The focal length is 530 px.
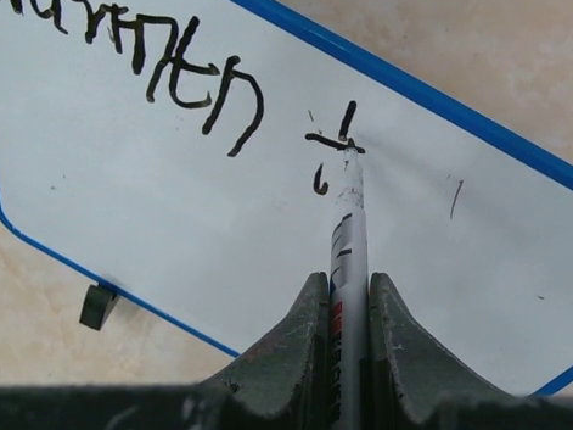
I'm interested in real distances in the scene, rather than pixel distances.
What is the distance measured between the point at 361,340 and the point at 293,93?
0.10 m

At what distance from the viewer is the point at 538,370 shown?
22.6 centimetres

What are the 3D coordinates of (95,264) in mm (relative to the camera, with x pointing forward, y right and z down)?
(315, -105, 28)

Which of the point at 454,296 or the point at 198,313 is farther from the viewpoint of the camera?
the point at 198,313

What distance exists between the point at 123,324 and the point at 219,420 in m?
0.34

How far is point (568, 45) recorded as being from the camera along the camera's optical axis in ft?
1.08

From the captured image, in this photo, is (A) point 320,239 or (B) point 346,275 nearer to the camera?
(B) point 346,275

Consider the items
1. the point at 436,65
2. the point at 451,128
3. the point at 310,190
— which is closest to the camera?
the point at 451,128

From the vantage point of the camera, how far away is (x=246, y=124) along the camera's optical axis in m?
0.20

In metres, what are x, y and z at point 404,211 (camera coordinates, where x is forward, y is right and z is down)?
(0.202, 0.047, -0.001)

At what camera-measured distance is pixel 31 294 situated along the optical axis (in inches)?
14.23

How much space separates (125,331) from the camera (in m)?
0.35

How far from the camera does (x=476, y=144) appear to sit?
0.559 ft

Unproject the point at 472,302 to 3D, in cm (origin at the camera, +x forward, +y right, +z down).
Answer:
(21.8, 8.0, 3.8)

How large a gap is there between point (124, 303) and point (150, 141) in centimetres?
15.5

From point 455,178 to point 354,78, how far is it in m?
0.05

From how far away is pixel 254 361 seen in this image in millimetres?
83

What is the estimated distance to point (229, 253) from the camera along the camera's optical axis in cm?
25.9

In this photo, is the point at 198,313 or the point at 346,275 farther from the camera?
the point at 198,313

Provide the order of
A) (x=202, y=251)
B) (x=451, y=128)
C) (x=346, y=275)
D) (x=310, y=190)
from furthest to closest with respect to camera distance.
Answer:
(x=202, y=251)
(x=310, y=190)
(x=451, y=128)
(x=346, y=275)

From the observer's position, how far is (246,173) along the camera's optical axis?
0.22 m

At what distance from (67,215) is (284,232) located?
0.421ft

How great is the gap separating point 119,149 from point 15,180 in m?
0.08
